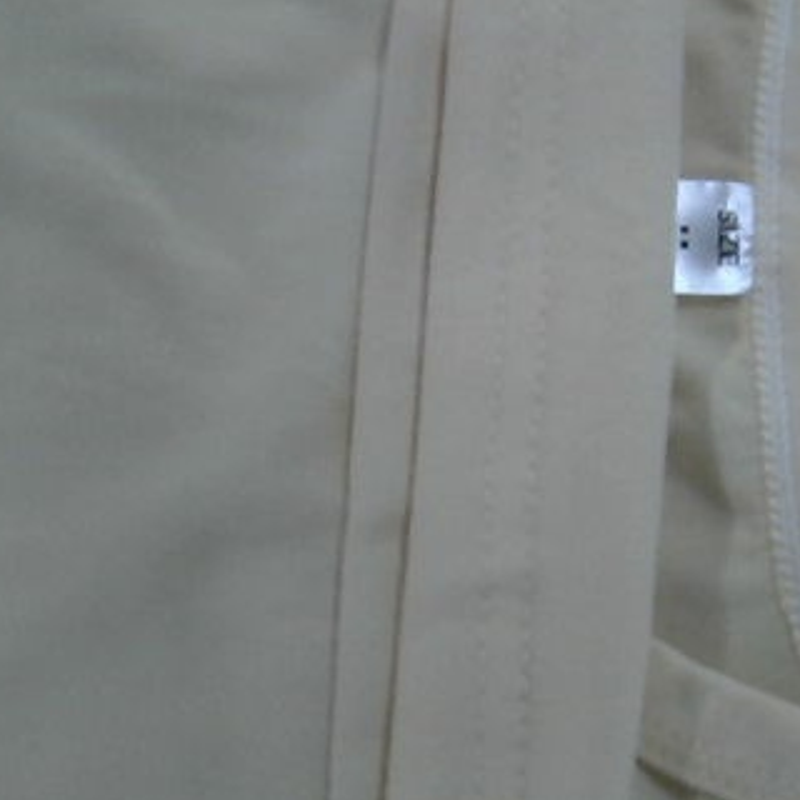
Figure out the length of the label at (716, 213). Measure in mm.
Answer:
20 mm
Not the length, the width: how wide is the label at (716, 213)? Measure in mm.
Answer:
12 mm
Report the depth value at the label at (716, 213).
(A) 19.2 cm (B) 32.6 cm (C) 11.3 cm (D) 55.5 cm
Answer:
(A) 19.2 cm
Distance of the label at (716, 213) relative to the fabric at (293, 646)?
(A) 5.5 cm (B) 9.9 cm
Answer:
(B) 9.9 cm
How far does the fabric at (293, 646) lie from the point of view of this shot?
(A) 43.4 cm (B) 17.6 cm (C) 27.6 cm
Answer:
(B) 17.6 cm
